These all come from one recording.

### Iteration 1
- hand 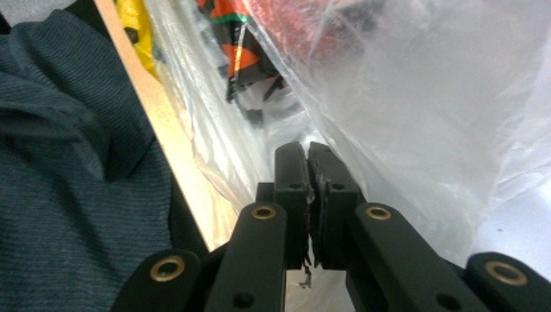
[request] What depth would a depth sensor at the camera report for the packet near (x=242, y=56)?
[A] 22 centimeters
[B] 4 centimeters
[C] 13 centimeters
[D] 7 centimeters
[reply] [C] 13 centimeters
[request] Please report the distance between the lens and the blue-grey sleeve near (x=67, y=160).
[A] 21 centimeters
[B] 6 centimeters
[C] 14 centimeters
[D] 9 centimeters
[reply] [A] 21 centimeters
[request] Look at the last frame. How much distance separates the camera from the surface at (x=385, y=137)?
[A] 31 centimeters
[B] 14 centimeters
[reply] [B] 14 centimeters

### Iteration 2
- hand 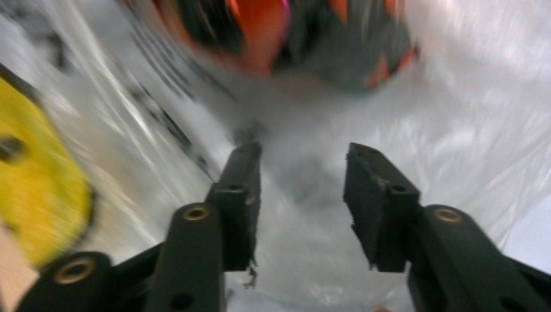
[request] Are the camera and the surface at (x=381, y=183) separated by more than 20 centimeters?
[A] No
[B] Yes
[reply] [A] No

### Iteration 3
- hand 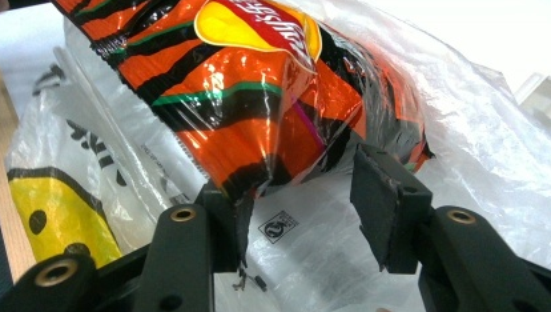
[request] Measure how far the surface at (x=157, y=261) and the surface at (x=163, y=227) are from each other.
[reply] 1 centimeter
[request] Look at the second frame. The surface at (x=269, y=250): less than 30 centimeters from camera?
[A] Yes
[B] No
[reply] [A] Yes
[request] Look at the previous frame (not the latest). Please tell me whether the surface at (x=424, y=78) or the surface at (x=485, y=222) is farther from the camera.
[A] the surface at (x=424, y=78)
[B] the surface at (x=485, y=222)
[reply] [A] the surface at (x=424, y=78)

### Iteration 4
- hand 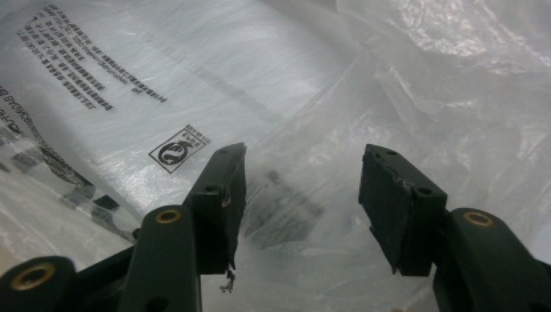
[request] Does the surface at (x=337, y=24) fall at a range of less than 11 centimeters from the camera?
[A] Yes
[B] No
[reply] [B] No
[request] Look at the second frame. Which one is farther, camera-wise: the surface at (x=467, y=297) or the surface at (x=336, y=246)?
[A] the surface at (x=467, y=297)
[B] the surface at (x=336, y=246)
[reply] [B] the surface at (x=336, y=246)
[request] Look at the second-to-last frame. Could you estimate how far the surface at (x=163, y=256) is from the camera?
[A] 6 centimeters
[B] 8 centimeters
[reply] [A] 6 centimeters
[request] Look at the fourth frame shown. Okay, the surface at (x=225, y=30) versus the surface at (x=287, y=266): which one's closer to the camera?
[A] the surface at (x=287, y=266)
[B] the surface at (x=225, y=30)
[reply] [A] the surface at (x=287, y=266)
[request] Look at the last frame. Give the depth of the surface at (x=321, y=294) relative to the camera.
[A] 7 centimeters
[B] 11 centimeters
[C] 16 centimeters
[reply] [B] 11 centimeters
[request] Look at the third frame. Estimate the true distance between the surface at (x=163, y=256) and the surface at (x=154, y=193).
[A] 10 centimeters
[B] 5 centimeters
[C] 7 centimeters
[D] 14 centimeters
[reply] [D] 14 centimeters
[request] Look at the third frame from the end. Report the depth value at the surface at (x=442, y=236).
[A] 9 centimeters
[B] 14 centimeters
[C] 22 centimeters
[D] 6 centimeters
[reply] [D] 6 centimeters
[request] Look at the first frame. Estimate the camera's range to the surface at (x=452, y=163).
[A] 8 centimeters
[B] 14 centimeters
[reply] [B] 14 centimeters
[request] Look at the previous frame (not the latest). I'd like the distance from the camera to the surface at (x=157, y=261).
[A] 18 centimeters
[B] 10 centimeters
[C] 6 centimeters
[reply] [C] 6 centimeters
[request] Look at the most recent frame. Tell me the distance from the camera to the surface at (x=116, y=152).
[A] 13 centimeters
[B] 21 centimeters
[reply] [A] 13 centimeters
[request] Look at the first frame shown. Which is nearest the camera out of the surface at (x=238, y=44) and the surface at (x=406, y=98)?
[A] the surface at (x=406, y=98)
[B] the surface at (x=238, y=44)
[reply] [B] the surface at (x=238, y=44)
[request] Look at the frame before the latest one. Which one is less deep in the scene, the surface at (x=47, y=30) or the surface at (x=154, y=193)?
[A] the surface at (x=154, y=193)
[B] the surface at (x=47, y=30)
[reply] [A] the surface at (x=154, y=193)
